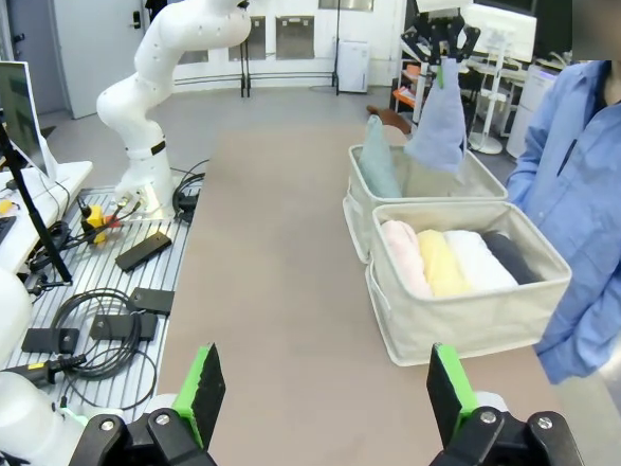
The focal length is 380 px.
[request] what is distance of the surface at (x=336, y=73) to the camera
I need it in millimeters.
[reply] 3991
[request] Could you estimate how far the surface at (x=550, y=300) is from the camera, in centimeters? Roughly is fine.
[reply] 48
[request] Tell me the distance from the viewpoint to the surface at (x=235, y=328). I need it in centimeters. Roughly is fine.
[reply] 59
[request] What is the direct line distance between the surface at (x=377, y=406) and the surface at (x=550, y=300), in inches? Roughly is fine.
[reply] 12
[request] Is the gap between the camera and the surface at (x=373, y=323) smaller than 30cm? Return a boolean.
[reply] false
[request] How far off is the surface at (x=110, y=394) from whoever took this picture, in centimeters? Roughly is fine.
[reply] 62
